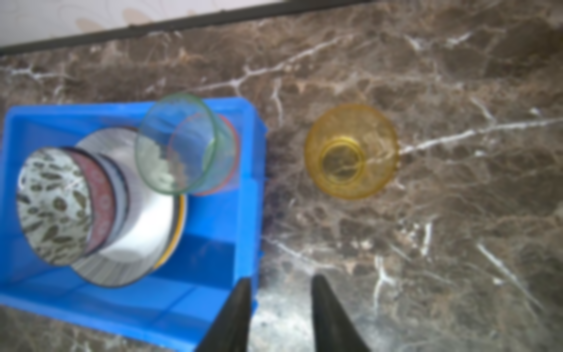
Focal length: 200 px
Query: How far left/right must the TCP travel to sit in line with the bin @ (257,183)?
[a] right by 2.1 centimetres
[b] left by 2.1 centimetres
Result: [b] left by 2.1 centimetres
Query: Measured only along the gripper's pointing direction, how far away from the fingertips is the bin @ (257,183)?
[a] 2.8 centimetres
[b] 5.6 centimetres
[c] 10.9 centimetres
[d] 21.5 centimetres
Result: [c] 10.9 centimetres
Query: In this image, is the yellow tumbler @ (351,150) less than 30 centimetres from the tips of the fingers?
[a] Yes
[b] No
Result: [a] Yes
